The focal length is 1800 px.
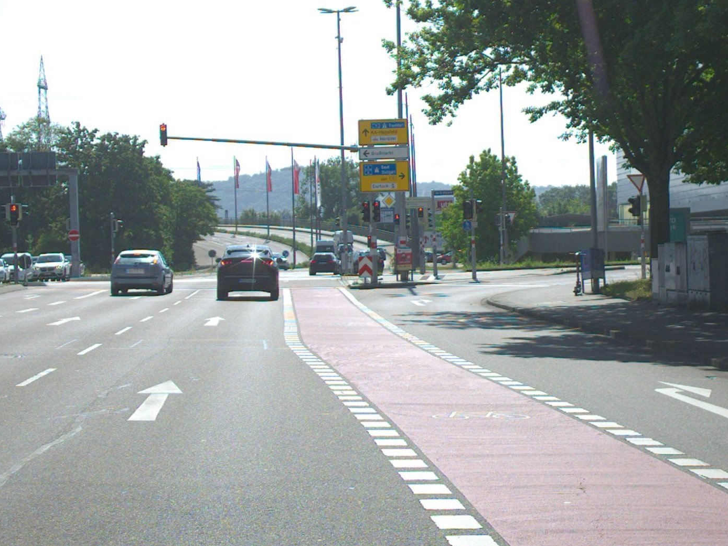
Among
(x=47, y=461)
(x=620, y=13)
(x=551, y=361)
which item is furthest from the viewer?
(x=620, y=13)

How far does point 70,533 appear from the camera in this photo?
31.9ft

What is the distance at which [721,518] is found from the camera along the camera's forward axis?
10268 millimetres

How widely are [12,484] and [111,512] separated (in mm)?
1397

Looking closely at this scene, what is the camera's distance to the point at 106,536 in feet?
31.9

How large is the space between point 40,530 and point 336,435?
534 cm

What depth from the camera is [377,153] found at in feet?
230

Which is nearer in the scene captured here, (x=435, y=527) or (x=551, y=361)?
(x=435, y=527)

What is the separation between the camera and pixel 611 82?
44.4m

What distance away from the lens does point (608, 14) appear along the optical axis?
113 ft

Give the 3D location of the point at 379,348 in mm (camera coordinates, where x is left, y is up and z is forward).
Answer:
(-232, -1140, 27300)

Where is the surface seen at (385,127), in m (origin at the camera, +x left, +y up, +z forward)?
(-0.85, 5.61, 69.93)

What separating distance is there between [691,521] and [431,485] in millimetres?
2056

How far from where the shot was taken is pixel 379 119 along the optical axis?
6993 cm

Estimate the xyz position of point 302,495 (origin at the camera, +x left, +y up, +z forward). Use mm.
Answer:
(381, -1379, 11231)

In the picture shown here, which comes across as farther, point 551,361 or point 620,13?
point 620,13

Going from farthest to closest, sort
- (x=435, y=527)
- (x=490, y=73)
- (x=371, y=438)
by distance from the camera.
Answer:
(x=490, y=73)
(x=371, y=438)
(x=435, y=527)

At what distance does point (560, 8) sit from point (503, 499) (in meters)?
24.2

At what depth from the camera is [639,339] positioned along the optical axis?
1180 inches

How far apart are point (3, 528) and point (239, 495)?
1791mm

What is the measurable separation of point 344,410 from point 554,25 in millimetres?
17510

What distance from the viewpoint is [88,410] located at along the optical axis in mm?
16958

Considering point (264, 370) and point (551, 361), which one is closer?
point (264, 370)
